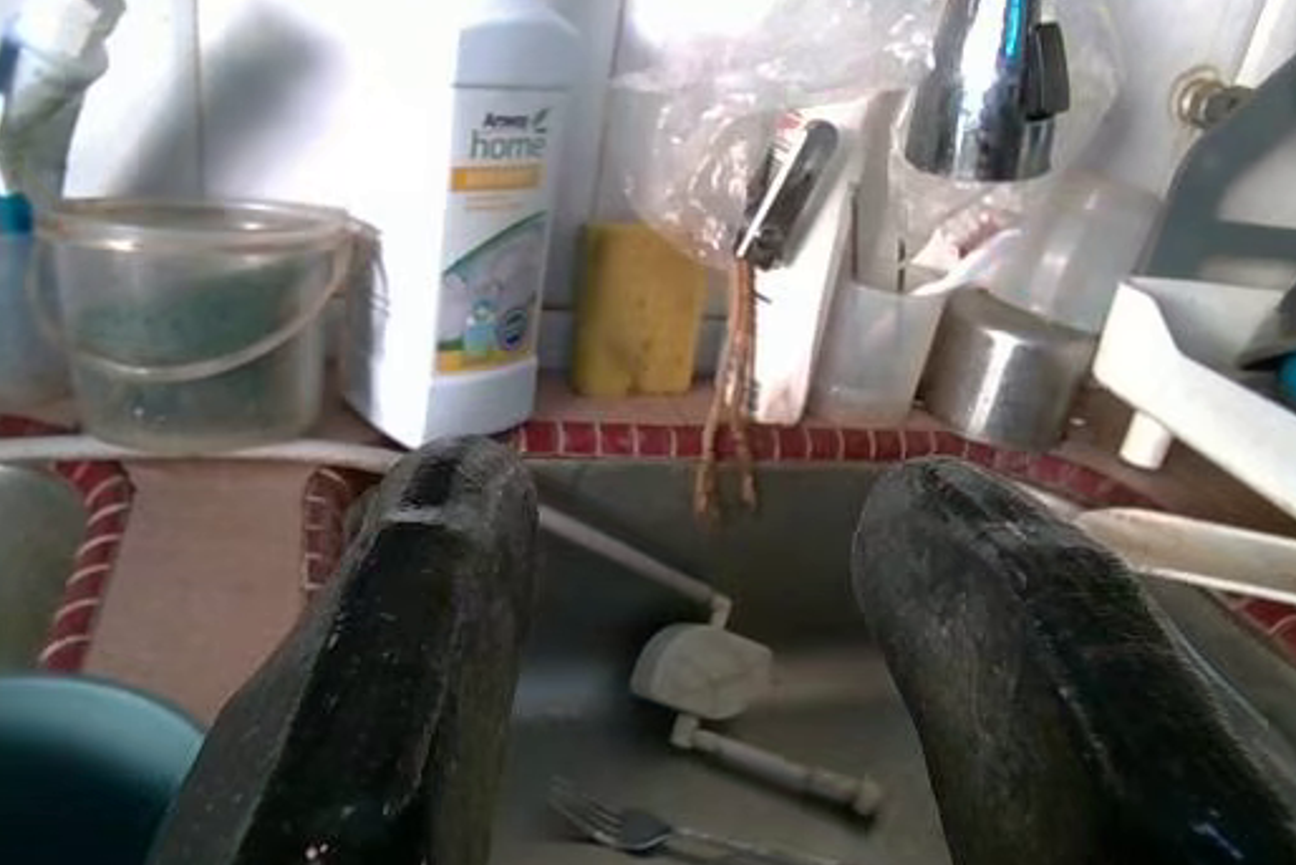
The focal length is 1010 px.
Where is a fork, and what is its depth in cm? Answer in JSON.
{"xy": [619, 828], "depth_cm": 48.5}
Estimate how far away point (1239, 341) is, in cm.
60.9
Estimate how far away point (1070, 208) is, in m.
0.573
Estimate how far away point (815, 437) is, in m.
0.559
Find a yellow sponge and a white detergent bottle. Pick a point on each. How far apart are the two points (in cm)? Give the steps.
Yellow sponge: at (641, 296), depth: about 53.1 cm
White detergent bottle: at (467, 69), depth: about 39.6 cm
Difference across the image: about 10.2 cm
Depth difference = 53.1 - 39.6 = 13.5 cm
Total distance = sqrt(difference across the image^2 + depth difference^2) = sqrt(10.2^2 + 13.5^2) = 16.9 cm
